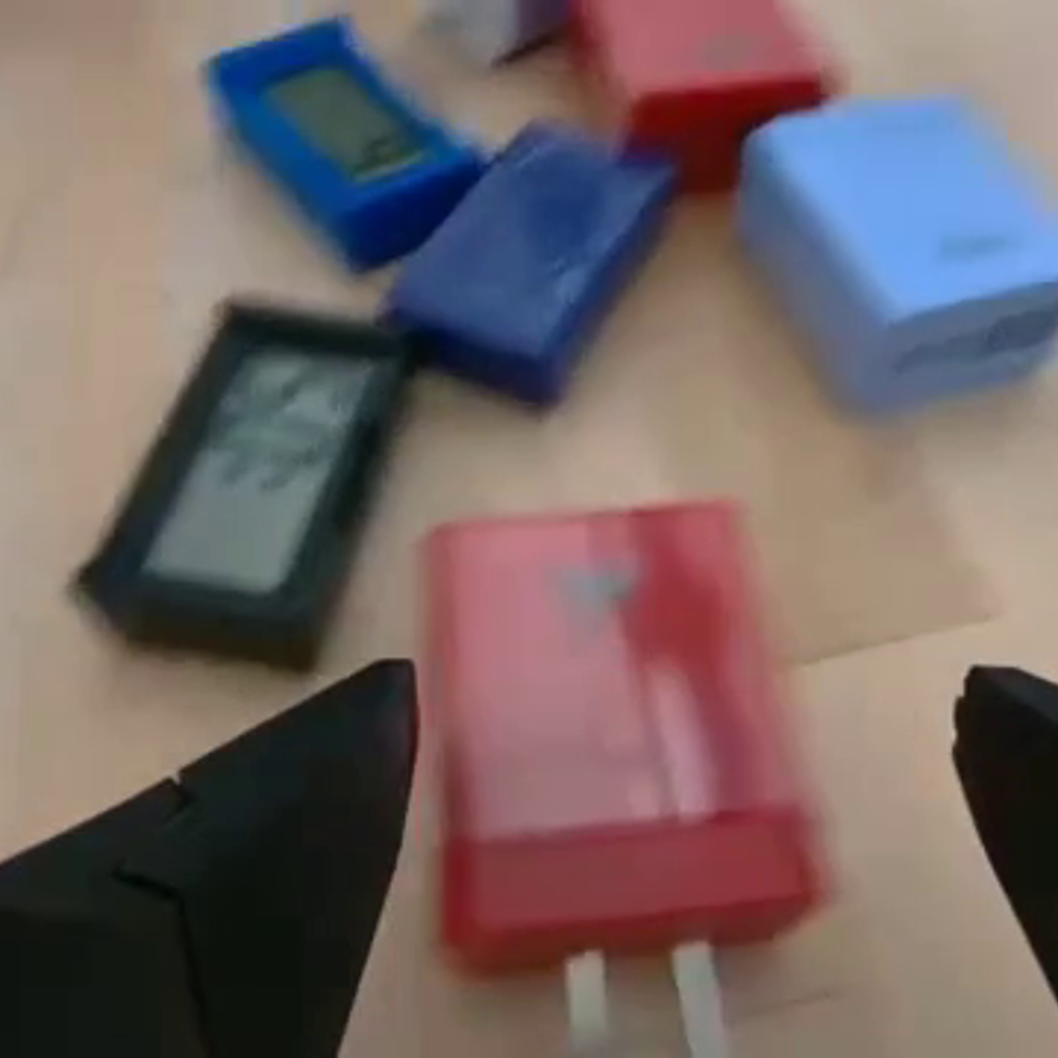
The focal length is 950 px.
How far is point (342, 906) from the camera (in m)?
0.084
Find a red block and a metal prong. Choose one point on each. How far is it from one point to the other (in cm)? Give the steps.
Red block: at (627, 841), depth: about 11.4 cm
Metal prong: at (692, 959), depth: about 13.2 cm
Gap in the image plane: about 2.4 cm
Depth gap = 13.2 - 11.4 = 1.8 cm
Distance = sqrt(gap in the image plane^2 + depth gap^2) = sqrt(2.4^2 + 1.8^2) = 3.0 cm
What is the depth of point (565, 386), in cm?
17.9
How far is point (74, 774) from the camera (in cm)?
14.5
